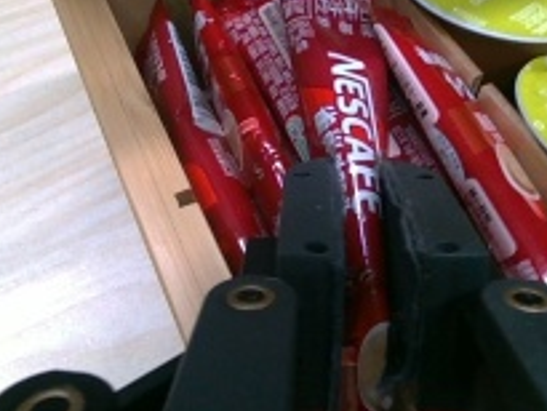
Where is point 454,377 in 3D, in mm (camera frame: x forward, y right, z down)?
(74, 23, 22)

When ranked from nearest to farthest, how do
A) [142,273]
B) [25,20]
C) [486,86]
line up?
[486,86] → [142,273] → [25,20]

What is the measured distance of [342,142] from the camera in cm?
9.7

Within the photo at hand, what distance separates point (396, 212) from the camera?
0.275 feet

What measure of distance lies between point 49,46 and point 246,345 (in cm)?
21.3

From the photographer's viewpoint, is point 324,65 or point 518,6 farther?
point 518,6

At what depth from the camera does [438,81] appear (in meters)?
0.122

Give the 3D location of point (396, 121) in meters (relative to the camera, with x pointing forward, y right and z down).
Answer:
(0.124, 0.027, -0.018)

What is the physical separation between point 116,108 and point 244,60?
0.030 m

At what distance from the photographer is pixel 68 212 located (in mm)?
200

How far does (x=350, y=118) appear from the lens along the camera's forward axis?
98 mm

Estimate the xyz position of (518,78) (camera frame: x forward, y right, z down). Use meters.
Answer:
(0.129, 0.057, -0.029)

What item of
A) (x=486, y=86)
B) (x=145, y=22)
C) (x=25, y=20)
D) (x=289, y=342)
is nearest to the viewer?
(x=289, y=342)

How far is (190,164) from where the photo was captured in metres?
0.131

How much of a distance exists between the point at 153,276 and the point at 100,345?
0.084 ft

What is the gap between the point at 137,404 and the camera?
67 mm

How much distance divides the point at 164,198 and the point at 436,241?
0.193 feet

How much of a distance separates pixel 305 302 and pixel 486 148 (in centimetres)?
6.3

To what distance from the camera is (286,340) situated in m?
0.063

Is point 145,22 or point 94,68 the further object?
point 145,22

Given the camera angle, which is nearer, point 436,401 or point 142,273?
point 436,401

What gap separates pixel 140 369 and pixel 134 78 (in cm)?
8.7

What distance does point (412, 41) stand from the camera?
13.0 cm
